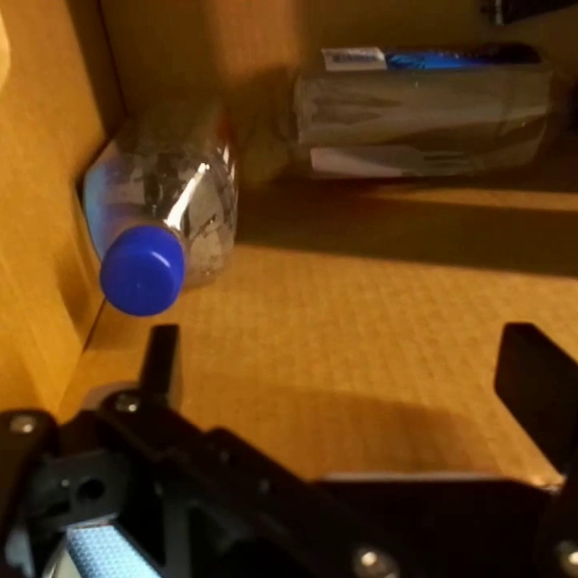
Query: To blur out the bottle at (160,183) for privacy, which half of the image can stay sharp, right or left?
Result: Right.
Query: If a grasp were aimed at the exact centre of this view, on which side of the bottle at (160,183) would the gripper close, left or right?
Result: Right.
